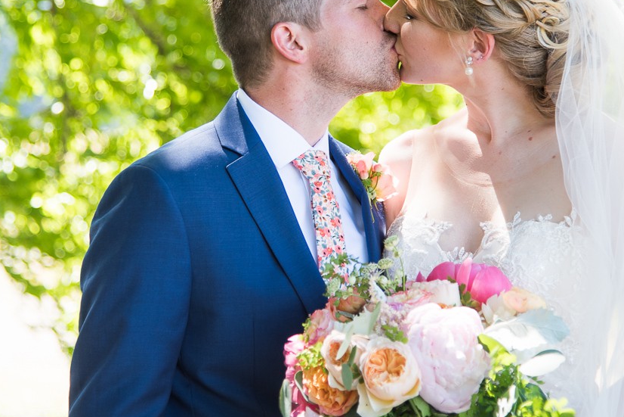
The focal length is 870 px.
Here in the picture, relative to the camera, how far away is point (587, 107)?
2532 mm

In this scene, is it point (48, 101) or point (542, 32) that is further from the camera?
point (48, 101)

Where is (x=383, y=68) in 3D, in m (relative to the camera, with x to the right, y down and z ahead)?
(0.22, -0.44, 2.73)

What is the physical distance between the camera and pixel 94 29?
5.12m

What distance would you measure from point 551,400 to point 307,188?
94cm

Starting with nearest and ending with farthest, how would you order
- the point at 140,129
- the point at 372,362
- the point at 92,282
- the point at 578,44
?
the point at 372,362
the point at 92,282
the point at 578,44
the point at 140,129

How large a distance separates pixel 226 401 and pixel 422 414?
0.67 m

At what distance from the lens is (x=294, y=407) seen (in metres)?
1.93

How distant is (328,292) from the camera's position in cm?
194

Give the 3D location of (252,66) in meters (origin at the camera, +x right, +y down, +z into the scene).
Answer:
(-0.18, -0.44, 2.66)

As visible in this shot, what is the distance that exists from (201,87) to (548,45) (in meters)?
2.42

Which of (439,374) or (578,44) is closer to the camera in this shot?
(439,374)

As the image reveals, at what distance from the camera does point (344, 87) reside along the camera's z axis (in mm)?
2652

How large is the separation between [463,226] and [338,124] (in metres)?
2.50

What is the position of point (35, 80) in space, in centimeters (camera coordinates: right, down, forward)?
(-213, -98, 655)

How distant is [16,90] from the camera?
6282 millimetres

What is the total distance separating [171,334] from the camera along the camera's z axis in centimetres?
216

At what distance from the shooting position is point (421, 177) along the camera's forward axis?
3.06m

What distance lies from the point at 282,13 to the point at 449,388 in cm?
132

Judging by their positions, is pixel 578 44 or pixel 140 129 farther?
pixel 140 129

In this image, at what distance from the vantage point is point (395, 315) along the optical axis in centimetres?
187

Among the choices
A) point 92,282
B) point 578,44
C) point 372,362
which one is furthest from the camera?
point 578,44

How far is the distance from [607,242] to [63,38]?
150 inches
